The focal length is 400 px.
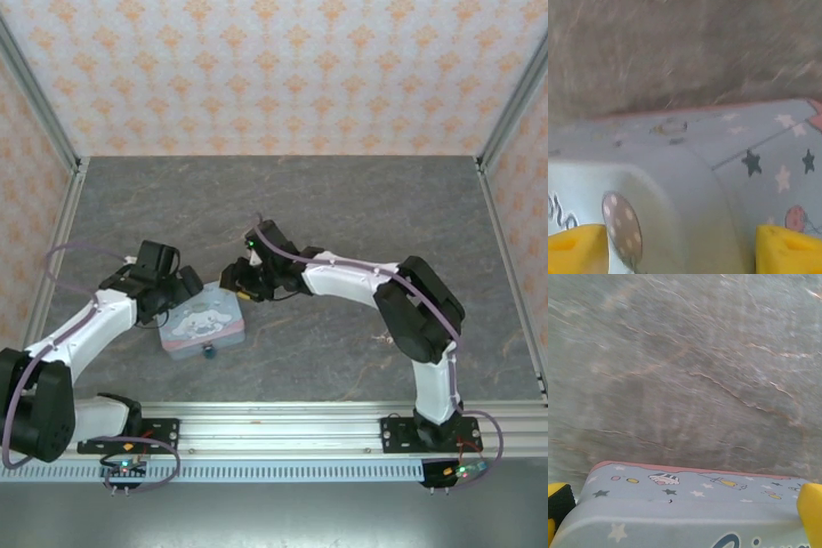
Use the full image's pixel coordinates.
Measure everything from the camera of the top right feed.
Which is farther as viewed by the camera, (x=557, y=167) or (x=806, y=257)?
(x=557, y=167)

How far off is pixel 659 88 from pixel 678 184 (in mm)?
111

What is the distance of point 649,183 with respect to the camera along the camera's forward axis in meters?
0.08

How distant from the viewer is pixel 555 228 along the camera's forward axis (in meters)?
0.12

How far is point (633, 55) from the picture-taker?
196 mm

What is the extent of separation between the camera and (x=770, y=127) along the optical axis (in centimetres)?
10.9

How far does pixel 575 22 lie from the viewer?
0.740ft

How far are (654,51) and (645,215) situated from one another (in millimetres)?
114

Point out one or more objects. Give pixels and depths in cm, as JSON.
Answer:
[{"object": "box", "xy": [685, 189], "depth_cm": 8.3}]

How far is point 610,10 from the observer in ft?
0.65

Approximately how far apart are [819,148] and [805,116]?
1.0 cm

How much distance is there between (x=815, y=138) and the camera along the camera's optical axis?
0.12m

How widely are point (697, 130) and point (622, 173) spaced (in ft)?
0.12

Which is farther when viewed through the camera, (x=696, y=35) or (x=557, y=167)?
(x=696, y=35)

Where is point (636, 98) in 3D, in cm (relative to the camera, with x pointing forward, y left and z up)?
(20.4, 2.5, 2.0)

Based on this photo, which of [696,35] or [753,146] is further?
[696,35]

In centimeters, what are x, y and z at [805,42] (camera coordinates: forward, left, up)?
(12.9, -4.0, 3.1)

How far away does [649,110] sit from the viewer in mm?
199
